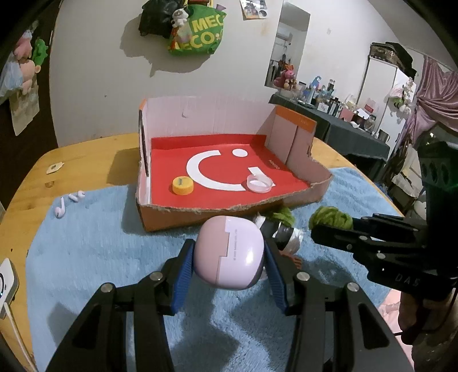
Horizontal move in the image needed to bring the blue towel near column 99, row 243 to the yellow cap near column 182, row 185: right.
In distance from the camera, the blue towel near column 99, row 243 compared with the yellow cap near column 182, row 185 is closer.
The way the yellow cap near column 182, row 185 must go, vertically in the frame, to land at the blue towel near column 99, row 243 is down.
